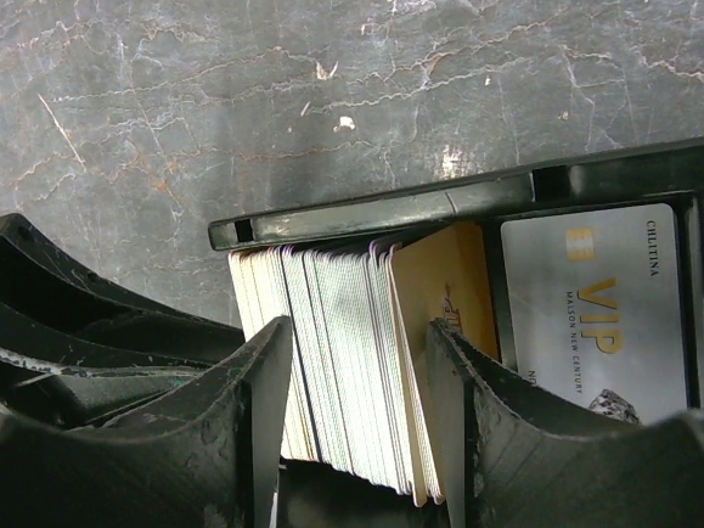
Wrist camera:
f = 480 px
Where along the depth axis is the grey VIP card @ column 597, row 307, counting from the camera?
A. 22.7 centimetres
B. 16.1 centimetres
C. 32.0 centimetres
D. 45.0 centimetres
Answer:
B
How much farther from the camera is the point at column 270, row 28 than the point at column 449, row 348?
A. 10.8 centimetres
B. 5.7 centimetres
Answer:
A
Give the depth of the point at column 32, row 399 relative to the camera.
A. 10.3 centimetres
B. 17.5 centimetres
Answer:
B
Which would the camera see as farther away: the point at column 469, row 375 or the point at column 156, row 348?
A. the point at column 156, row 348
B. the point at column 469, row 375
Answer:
A
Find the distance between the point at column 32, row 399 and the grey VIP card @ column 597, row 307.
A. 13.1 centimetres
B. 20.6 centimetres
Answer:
B
